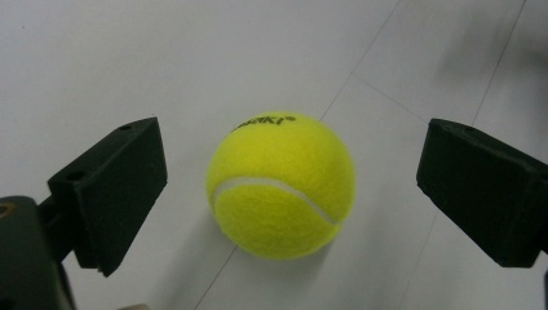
Relative to the camera, the tennis ball at pixel (281, 172) sits at a depth of 4.0 in.
The true width of the tennis ball at pixel (281, 172) is 2.4 in.
